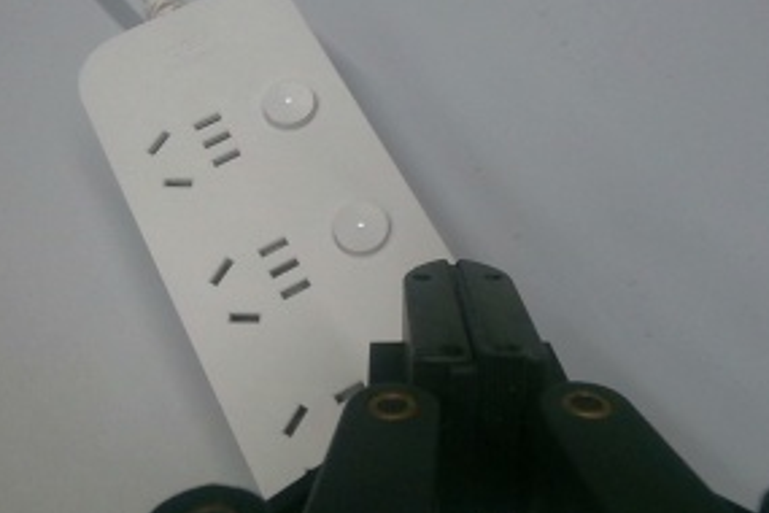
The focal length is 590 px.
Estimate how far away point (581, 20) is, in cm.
21.0
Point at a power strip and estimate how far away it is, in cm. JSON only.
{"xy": [281, 220], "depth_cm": 15.1}
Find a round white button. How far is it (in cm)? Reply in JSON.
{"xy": [362, 225], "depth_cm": 15.0}
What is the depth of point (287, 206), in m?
0.15
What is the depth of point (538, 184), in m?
0.19
